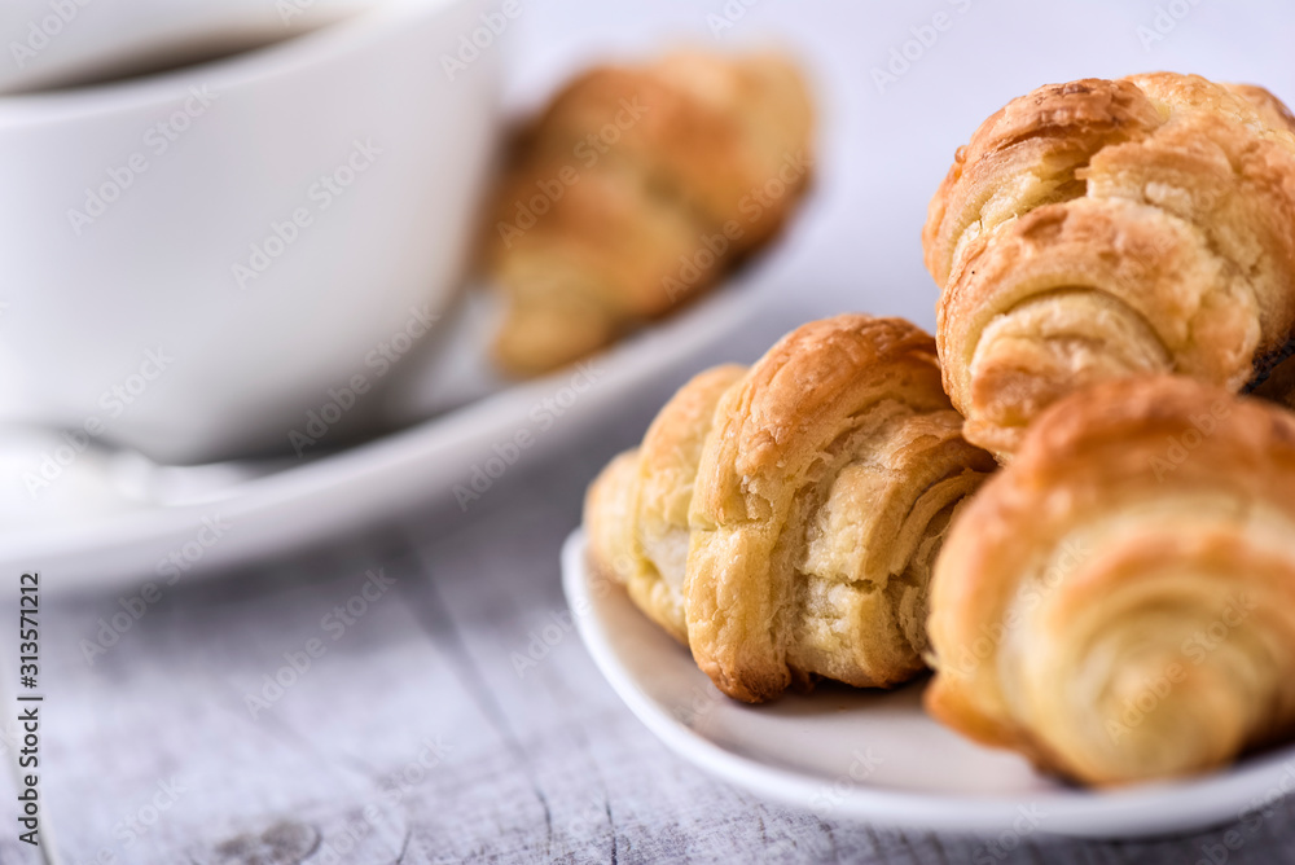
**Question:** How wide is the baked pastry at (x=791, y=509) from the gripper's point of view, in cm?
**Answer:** About 5.3 centimetres.

